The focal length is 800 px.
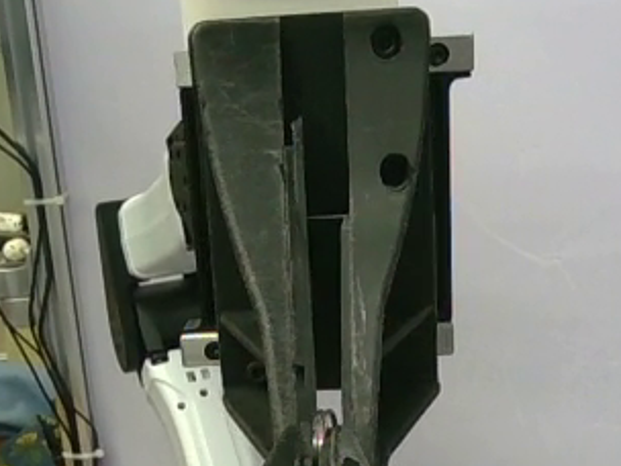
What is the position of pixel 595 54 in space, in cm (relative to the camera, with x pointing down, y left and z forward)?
(-14.8, -23.9, 69.0)

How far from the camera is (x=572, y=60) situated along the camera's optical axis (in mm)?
694

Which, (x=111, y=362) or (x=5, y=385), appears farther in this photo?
(x=5, y=385)

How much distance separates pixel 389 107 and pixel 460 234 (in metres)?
0.551

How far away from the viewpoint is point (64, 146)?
76.4 cm

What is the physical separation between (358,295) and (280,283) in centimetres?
1.7

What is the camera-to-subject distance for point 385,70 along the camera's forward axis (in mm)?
199

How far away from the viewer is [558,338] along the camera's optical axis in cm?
73.9

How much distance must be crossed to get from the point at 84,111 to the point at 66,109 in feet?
0.059

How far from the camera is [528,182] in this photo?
71.8cm

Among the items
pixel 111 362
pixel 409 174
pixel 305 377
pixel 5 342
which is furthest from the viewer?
pixel 5 342

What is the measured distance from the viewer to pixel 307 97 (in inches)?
8.05

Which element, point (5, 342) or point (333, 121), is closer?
point (333, 121)

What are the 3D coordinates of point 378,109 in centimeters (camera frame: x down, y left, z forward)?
(-2.9, -1.6, 19.6)

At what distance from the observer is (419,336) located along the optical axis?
0.703 feet

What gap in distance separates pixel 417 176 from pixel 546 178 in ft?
1.771

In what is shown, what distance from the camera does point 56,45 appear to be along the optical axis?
74.8 cm

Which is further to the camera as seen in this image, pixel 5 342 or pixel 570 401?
pixel 5 342

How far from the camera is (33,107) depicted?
0.747 m

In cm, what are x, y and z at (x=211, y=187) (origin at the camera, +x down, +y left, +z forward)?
(-1.2, 2.6, 21.4)

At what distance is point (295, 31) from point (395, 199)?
50 millimetres

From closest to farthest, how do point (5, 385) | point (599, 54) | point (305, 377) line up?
point (305, 377)
point (599, 54)
point (5, 385)

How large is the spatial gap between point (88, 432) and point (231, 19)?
2.257 feet
